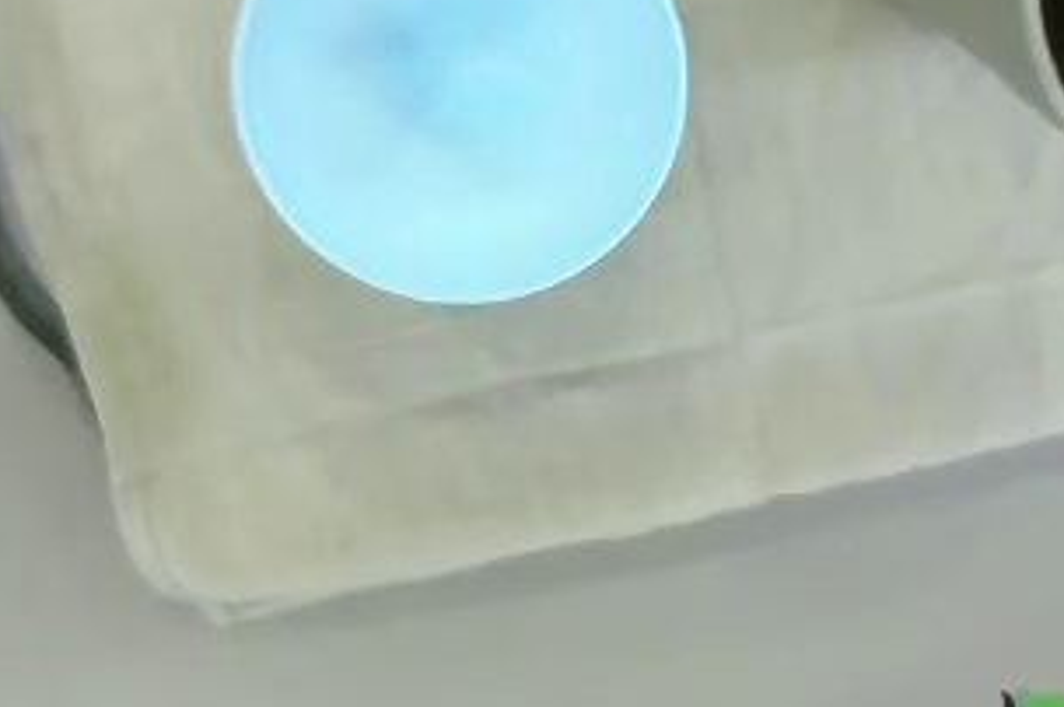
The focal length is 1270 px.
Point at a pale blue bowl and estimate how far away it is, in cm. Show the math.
Position in the image: (456, 36)
Edges: (232, 78), (684, 78)
Apparent size = 684 - 232 = 452 px
Real size ~ 11.4 cm
Distance = focal length * real size / apparent size = 1270 * 11.4 / 452 = 32.0 cm
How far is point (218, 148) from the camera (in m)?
0.355
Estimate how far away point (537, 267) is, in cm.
33.0
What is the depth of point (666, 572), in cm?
43.1
